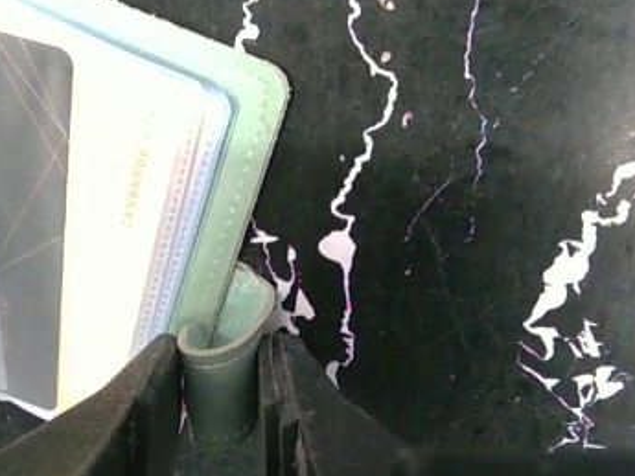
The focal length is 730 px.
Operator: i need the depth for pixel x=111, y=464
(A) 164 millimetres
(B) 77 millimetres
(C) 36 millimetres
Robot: B
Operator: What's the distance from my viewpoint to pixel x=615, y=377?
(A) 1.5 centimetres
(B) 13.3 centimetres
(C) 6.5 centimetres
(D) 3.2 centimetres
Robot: B
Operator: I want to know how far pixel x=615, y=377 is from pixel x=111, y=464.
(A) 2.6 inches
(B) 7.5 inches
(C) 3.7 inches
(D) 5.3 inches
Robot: C
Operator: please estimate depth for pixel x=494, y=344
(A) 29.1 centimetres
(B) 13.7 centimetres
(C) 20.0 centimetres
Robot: B
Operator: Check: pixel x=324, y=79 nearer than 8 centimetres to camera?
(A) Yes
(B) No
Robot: B
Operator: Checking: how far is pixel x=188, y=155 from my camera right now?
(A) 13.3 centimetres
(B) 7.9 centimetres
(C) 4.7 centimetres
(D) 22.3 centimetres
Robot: A
